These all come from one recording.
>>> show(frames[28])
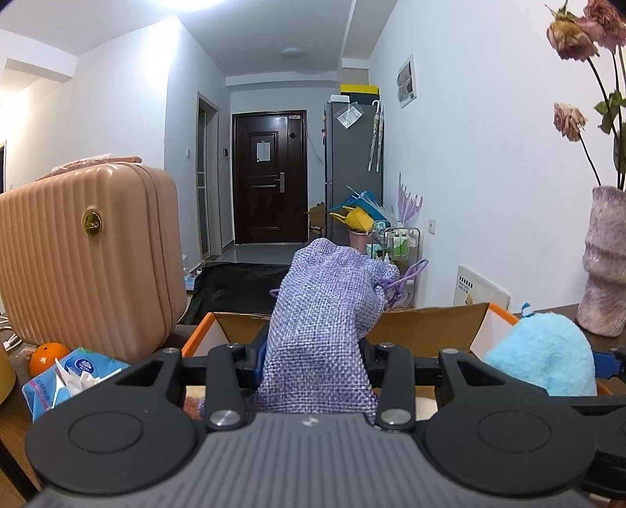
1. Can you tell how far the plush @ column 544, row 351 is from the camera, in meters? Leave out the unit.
0.130
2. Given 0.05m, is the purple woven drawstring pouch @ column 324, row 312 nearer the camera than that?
nope
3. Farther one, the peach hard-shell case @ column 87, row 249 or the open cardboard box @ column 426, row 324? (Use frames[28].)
open cardboard box
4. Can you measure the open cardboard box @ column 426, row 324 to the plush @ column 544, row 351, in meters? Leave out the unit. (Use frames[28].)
0.174
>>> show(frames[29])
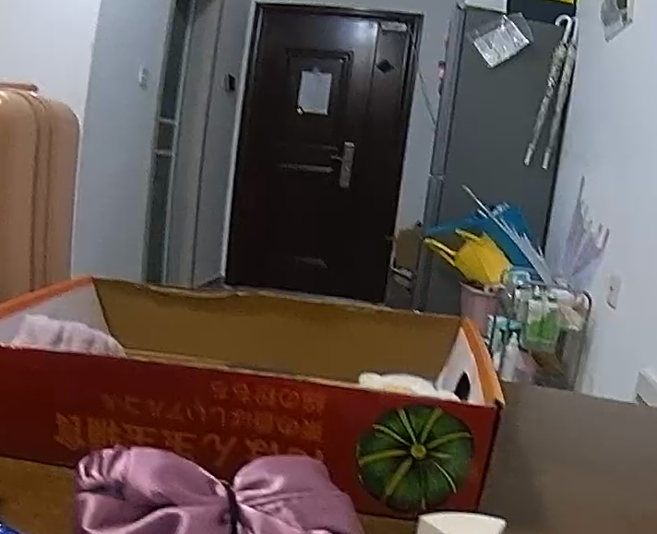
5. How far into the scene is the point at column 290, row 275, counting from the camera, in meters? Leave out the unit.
4.926
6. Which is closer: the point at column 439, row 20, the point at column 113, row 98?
point at column 113, row 98
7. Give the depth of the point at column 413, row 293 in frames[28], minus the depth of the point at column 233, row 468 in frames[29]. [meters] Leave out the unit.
1.581
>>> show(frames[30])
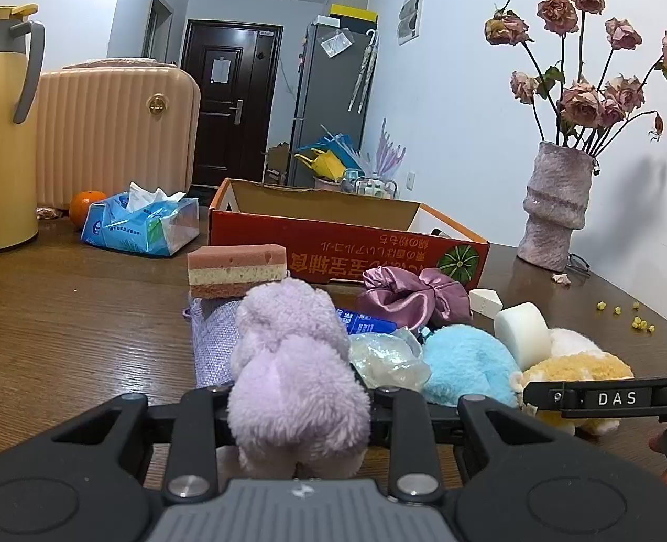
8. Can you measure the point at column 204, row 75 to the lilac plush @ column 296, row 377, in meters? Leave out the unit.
4.898
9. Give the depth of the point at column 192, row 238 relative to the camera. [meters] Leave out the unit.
0.491
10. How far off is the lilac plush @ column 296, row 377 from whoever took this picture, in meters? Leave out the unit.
0.090
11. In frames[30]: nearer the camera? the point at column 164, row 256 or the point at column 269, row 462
point at column 269, row 462
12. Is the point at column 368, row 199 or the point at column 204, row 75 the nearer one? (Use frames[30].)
point at column 368, row 199
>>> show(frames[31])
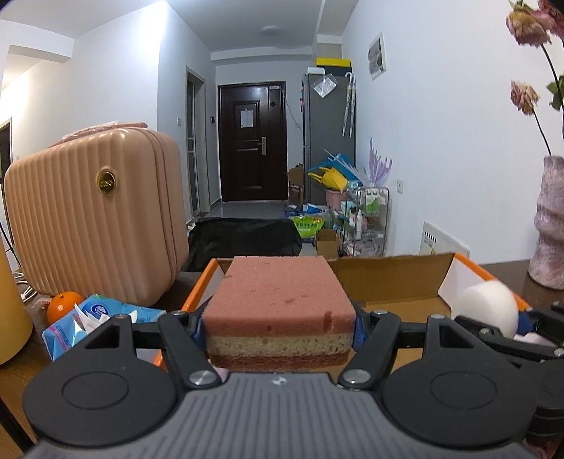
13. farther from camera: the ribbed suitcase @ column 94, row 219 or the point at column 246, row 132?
point at column 246, row 132
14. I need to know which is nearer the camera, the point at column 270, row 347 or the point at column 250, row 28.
point at column 270, row 347
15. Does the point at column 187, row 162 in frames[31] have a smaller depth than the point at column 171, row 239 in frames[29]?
yep
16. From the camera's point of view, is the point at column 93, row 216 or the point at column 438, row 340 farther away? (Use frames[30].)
point at column 93, row 216
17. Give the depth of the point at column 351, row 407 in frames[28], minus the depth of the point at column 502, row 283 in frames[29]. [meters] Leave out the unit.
-2.190
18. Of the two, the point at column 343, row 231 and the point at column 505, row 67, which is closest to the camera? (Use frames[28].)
point at column 505, row 67
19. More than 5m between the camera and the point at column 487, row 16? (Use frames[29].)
nope
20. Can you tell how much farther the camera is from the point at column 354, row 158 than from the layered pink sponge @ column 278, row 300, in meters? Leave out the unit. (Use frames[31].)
2.578
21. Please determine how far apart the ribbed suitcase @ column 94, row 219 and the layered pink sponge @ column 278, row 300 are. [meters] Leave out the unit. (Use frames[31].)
0.266
